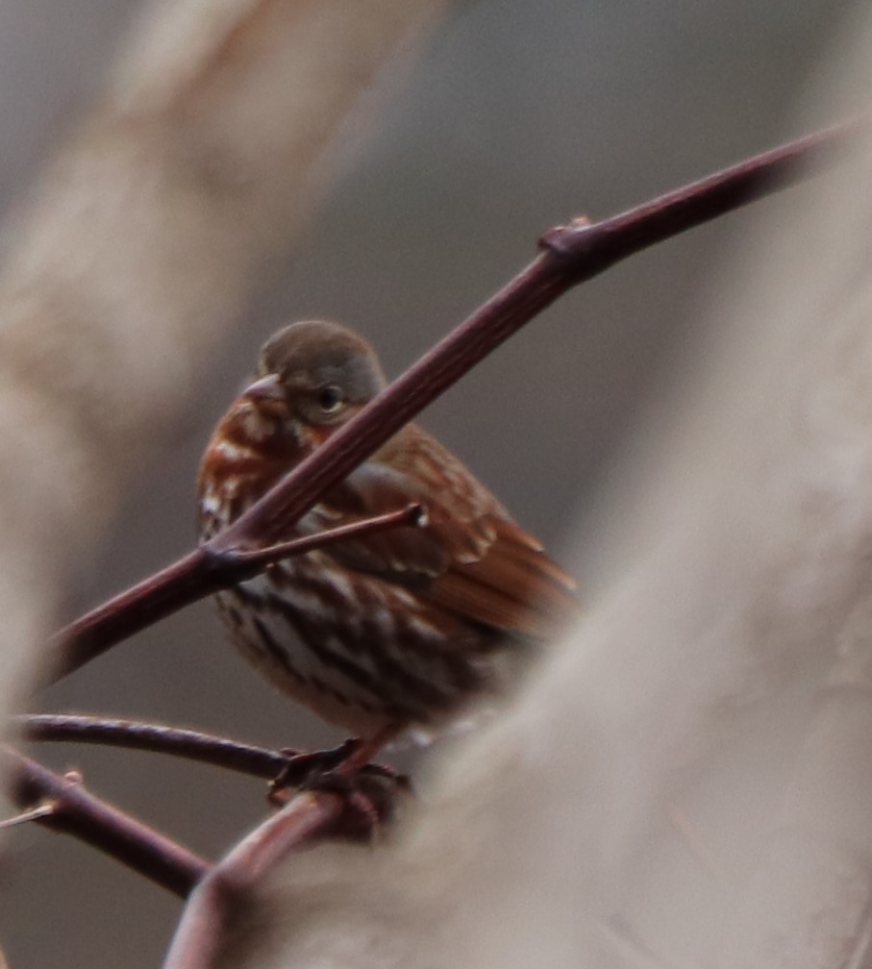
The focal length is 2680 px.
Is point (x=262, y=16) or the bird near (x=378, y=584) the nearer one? Point (x=262, y=16).
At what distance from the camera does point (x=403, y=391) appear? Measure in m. 0.352 m.
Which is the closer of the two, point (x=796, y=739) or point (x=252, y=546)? Point (x=796, y=739).
